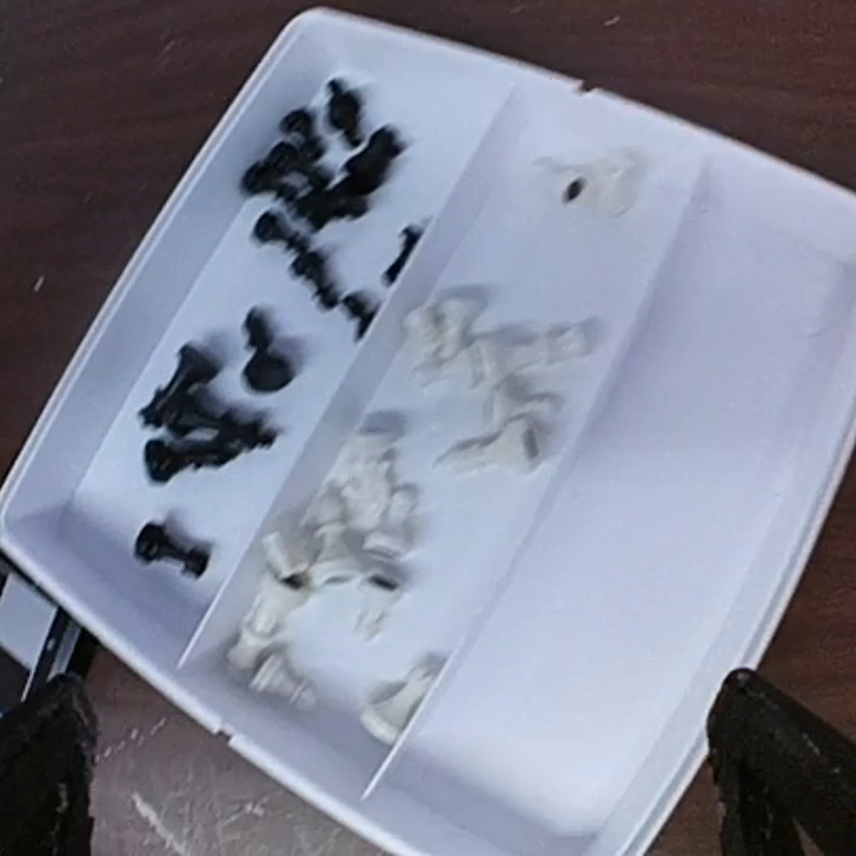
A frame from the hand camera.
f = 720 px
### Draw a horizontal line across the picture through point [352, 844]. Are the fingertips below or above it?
Above.

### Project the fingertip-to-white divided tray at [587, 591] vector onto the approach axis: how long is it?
Approx. 118 mm.

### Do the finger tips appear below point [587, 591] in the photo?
Yes.

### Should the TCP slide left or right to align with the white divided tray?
Right.

